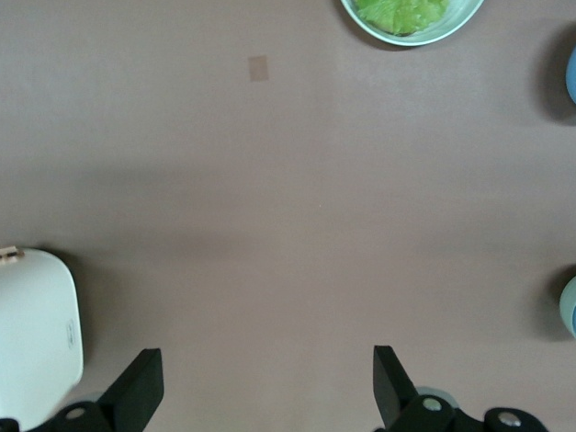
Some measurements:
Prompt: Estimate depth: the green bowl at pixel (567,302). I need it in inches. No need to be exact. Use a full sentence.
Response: The camera is separated from the green bowl at pixel (567,302) by 21 in.

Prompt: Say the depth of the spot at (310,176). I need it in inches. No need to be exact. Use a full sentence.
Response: In camera coordinates, the spot at (310,176) has a depth of 20 in.

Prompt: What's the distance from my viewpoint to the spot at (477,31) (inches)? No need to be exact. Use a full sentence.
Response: The camera sees the spot at (477,31) at a depth of 18 in.

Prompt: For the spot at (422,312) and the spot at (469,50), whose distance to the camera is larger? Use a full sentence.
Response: Of the spot at (422,312) and the spot at (469,50), the one farther from the camera is the spot at (422,312).

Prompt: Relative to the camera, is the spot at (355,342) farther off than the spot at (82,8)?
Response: yes

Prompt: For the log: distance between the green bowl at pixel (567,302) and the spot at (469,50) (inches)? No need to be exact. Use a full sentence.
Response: The straight-line distance between the green bowl at pixel (567,302) and the spot at (469,50) is 16 in.

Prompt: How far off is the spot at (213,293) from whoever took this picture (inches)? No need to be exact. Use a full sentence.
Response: The spot at (213,293) sits 21 in from the camera.

